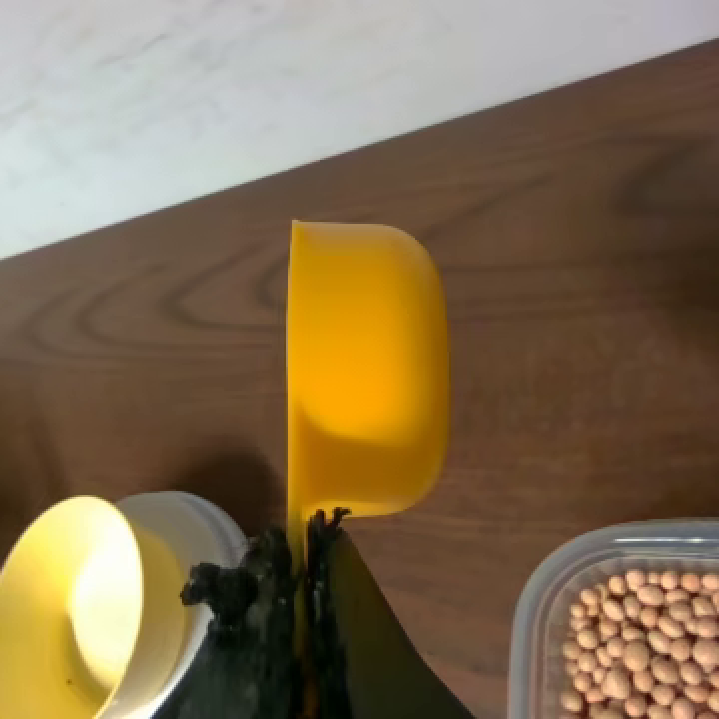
the bright yellow plastic scoop at pixel [364, 288] length estimate: 4.8 centimeters
width of the bright yellow plastic scoop at pixel [364, 288] in scene: 2.6 centimeters
